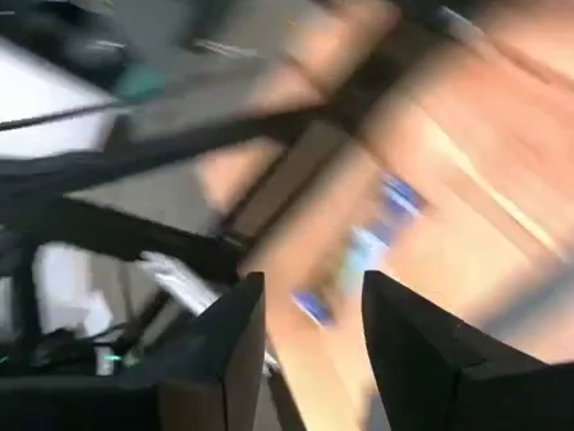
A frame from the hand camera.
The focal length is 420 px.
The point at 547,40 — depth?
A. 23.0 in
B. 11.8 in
B. 11.8 in
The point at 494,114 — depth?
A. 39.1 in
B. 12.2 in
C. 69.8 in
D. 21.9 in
B. 12.2 in
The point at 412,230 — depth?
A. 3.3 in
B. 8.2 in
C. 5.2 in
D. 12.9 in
D. 12.9 in
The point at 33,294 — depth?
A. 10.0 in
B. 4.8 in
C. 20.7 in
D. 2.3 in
C. 20.7 in
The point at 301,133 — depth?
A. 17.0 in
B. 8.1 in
A. 17.0 in
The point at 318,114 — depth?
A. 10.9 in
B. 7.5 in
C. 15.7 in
C. 15.7 in
